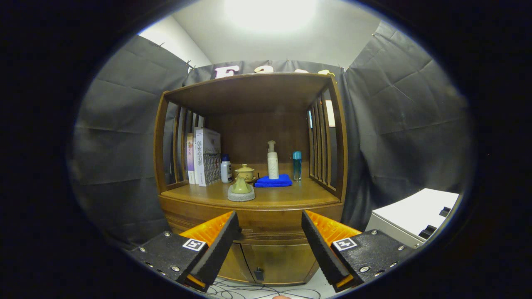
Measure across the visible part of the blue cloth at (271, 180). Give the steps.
True size ≈ 14.2 cm
Edges: (255, 182), (290, 179)
Size in the image = √((290 − 255)² + (182 − 179)²) = 35 px
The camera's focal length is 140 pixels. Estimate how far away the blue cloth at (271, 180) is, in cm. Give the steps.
Depth = focal length × true size ÷ size in the image = 140 × 14.2 ÷ 35 = 56.8 cm
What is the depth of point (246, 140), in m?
0.763
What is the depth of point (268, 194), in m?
0.399
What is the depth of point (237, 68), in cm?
117.5
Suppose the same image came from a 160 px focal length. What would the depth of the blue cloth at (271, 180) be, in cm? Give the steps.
Depth = focal length × true size ÷ size in the image = 160 × 14.2 ÷ 35 = 64.9 cm
